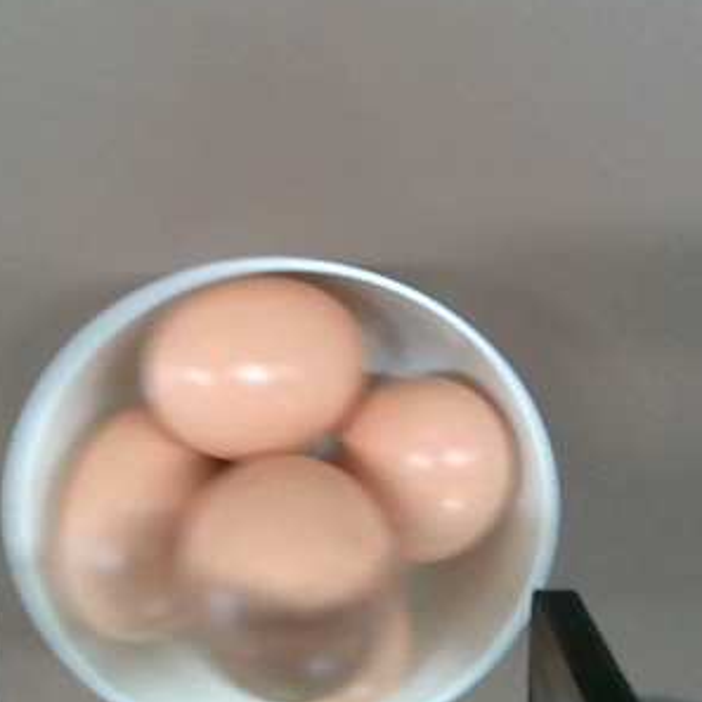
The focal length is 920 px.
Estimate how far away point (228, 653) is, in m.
0.177
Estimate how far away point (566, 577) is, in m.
0.252
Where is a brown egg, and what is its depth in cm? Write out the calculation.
Position in the image: (254, 367)
Opposite edges: (143, 382), (362, 349)
Apparent size = √((362 - 143)² + (382 - 349)²) = 221 px
Physical size ≈ 4.9 cm
Distance = focal length × physical size / apparent size = 920 × 4.9 / 221 = 20.4 cm
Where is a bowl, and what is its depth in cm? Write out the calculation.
Position in the image: (469, 601)
Opposite edges: (3, 507), (559, 507)
Apparent size = 559 - 3 = 556 px
Physical size ≈ 12.5 cm
Distance = focal length × physical size / apparent size = 920 × 12.5 / 556 = 20.7 cm
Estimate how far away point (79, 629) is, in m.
0.206
